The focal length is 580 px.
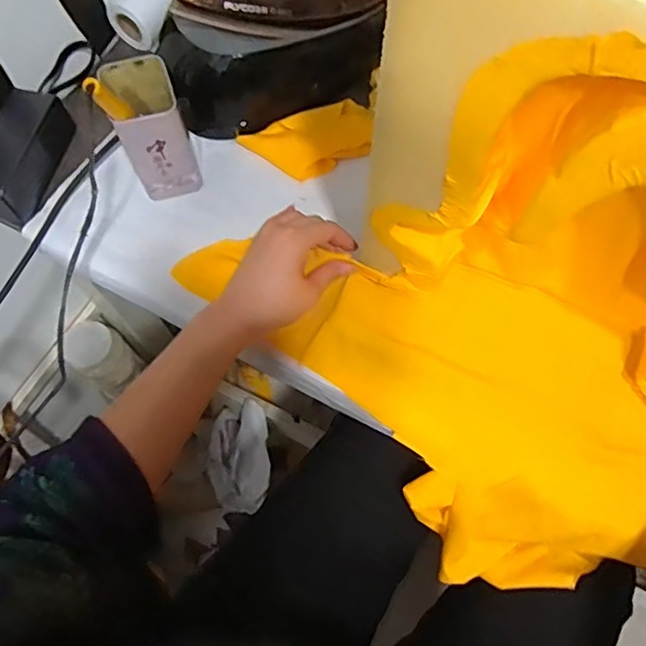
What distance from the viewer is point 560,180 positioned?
0.333 meters

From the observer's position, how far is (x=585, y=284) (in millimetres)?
466

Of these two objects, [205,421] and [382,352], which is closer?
[382,352]

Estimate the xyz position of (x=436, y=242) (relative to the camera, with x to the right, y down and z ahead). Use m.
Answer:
(0.093, -0.066, 0.473)

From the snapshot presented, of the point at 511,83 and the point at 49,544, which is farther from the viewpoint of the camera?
the point at 49,544

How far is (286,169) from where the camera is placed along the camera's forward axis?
24.09 inches

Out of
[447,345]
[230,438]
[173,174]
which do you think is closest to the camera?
[447,345]

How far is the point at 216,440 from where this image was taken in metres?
1.133

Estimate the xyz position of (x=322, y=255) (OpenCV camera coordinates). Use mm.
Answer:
(0, -61, 528)

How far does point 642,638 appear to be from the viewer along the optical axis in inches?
25.58

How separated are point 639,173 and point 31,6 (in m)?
0.595

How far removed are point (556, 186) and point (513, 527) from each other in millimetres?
311

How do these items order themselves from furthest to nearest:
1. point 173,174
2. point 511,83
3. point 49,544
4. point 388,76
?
point 173,174
point 49,544
point 388,76
point 511,83

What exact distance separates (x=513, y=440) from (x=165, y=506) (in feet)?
2.952

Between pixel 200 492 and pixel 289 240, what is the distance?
87.8cm

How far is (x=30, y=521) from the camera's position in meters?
0.402

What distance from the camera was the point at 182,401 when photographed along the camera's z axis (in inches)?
18.47

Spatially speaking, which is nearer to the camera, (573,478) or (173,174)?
(573,478)

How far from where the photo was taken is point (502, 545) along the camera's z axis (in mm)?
535

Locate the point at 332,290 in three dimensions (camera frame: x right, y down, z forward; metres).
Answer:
(0.008, -0.030, 0.533)

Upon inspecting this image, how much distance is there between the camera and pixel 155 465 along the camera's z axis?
1.556 ft

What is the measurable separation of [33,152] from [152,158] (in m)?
0.141

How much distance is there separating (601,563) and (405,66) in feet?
1.492
